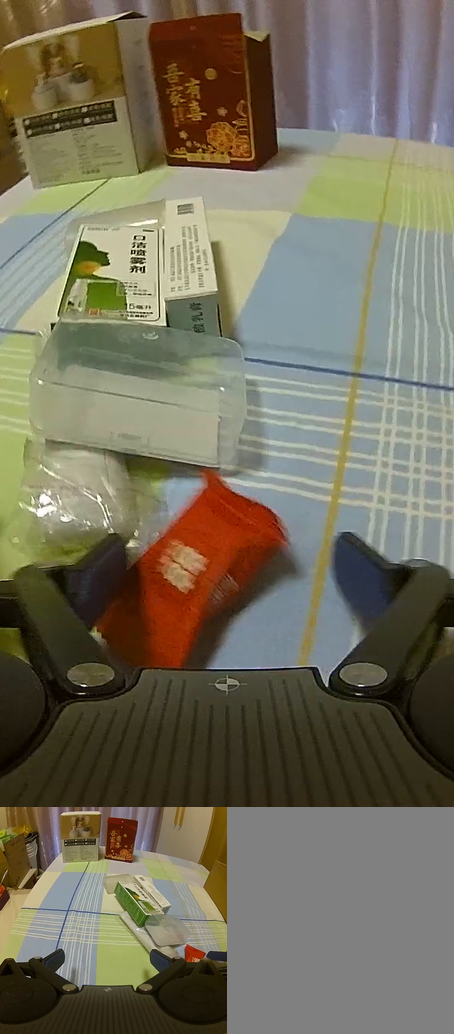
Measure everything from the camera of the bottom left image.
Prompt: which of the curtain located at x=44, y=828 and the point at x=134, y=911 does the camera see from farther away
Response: the curtain located at x=44, y=828

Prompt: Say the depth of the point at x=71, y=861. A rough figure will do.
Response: about 42 centimeters

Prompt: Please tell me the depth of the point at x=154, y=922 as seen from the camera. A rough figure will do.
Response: about 23 centimeters

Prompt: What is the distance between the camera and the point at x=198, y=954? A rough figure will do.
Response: about 20 centimeters

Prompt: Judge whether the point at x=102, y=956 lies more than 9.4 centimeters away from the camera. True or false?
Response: true

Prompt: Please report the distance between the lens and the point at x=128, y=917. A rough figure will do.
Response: about 26 centimeters

